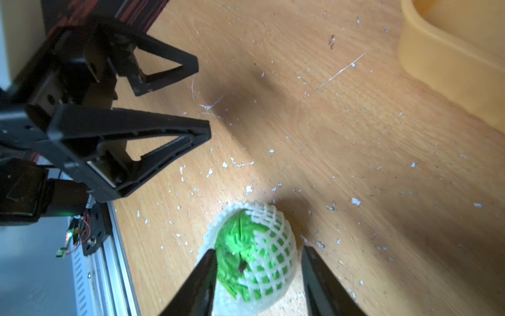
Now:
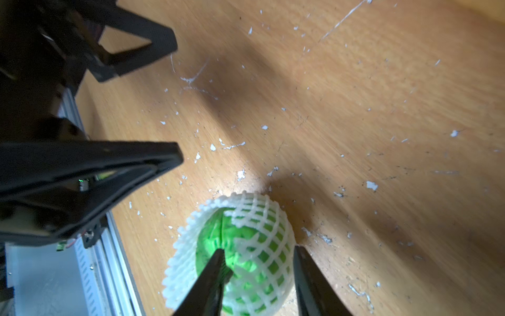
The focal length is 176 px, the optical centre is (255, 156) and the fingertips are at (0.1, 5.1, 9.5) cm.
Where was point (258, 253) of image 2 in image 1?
[270, 245]
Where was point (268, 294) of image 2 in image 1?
[275, 279]
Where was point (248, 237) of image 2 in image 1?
[263, 232]
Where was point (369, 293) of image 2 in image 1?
[354, 291]
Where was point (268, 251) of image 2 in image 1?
[276, 244]
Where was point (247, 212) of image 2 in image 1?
[261, 214]
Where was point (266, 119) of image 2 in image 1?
[272, 144]
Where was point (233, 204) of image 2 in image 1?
[250, 207]
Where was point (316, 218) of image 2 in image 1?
[312, 228]
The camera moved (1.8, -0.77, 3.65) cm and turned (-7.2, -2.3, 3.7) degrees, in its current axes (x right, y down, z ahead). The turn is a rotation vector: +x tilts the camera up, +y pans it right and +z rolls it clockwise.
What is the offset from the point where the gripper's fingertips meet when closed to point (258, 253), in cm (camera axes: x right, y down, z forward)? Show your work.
Same point in image 1: (270, 245)
Lens distortion: small
With the camera's turn undone = (270, 245) rotated by (7.2, 2.3, -3.7) degrees = (281, 218)
Parallax in y = 218 - 253 = -35 px
Pixels from centre = 218 - 156 = 62 px
Depth = (focal length · move down - pixels from centre · move ahead) / parallax = (176 · (-0.77) - 62 · 3.65) / (-35) = (-135.52 - 226.3) / (-35) = -361.82 / (-35) = 10.3 cm
Right of the camera ≈ 0.2 cm
Down from the camera ≈ 5.3 cm
From the fingertips = (right, down, depth) - fingertips = (0.2, 5.3, 10.3) - (0.1, 5.1, 9.5) = (0.1, 0.2, 0.8) cm
Would the fingertips close on that exact spot? maybe
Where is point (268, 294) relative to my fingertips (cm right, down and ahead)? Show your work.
Same point in image 1: (275, 279)
Lens distortion: small
With the camera's turn undone = (275, 279) rotated by (7.2, 2.3, -3.7) degrees = (287, 248)
Parallax in y = 248 - 294 = -46 px
Pixels from centre = 248 - 156 = 92 px
Depth = (focal length · move down - pixels from centre · move ahead) / parallax = (176 · (-0.77) - 92 · 3.65) / (-46) = (-135.52 - 335.8) / (-46) = -471.32 / (-46) = 10.2 cm
Right of the camera ≈ 0.7 cm
Down from the camera ≈ 7.4 cm
From the fingertips = (right, down, depth) - fingertips = (0.7, 7.4, 10.2) - (0.1, 5.1, 9.5) = (0.6, 2.3, 0.7) cm
Would the fingertips close on that exact spot? no
